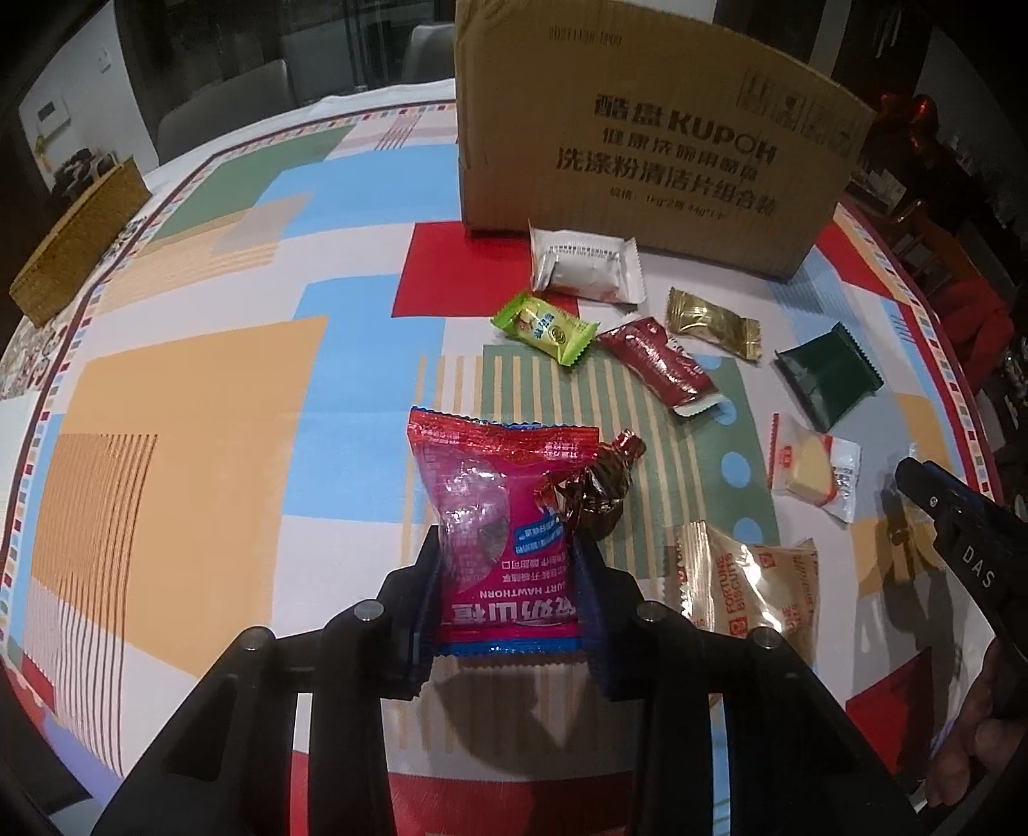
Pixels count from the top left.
If you swept your eyes up from the bottom edge of the picture, which of the pink-red hawthorn snack packet seen at 502,515 or the dark red packet seen at 662,367 would you come to first?
Options: the dark red packet | the pink-red hawthorn snack packet
=> the pink-red hawthorn snack packet
If the photo were rotated 180 degrees, would the fortune biscuit packet seen at 746,586 be to the left or right of the white packet seen at 585,264?
Options: right | left
=> left
With only the camera's flash lighting them and equally reflective surfaces, which should I tell someone will look brighter, the dark red packet seen at 662,367 or the pink-red hawthorn snack packet seen at 502,515?
Options: the pink-red hawthorn snack packet | the dark red packet
=> the pink-red hawthorn snack packet
Consider two claims. First: the green candy seen at 547,325 is farther from the lens than the pink-red hawthorn snack packet seen at 502,515. Second: the pink-red hawthorn snack packet seen at 502,515 is farther from the lens than the green candy seen at 547,325. Which one is wrong, the first claim or the second claim?
Options: the second claim | the first claim
=> the second claim
A person stands in front of the camera, facing it. Which of their hands, right or left, is nearer to the gold candy seen at 714,322?
Options: left | right
=> left
If the pink-red hawthorn snack packet seen at 502,515 were moved halfway toward the dark red packet seen at 662,367, would it then be left of the dark red packet seen at 662,367 in the camera's view?
Options: yes | no
=> yes
